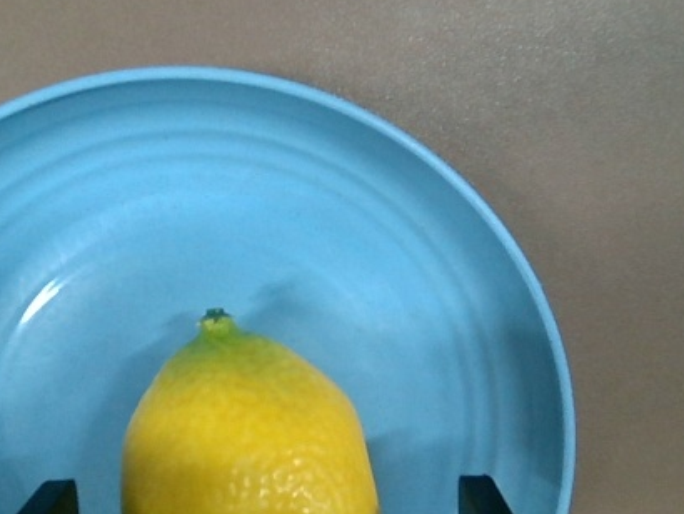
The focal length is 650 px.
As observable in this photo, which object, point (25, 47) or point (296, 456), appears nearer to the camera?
point (296, 456)

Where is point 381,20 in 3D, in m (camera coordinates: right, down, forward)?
(0.010, -0.064, 0.174)

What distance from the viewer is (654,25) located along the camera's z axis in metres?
0.183

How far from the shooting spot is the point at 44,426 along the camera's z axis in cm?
16.6

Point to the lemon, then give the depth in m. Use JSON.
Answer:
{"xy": [251, 499], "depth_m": 0.124}

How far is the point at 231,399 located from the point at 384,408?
0.182 feet

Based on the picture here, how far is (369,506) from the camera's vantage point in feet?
0.450

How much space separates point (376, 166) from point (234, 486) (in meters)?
0.081

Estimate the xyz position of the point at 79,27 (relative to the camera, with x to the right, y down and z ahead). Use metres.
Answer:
(-0.069, -0.060, 0.165)

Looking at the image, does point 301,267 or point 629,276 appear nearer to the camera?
point 301,267

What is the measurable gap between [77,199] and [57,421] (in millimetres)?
59

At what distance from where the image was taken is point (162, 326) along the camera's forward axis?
16.7cm

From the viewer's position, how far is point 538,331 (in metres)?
0.164

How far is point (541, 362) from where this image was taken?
0.547 feet

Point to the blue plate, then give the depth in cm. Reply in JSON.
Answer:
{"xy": [109, 249], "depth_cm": 16.2}

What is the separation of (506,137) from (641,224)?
0.048 meters

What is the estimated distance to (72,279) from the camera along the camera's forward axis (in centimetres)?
16.2

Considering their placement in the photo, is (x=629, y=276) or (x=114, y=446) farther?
(x=629, y=276)

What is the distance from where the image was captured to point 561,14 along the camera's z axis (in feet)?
0.590
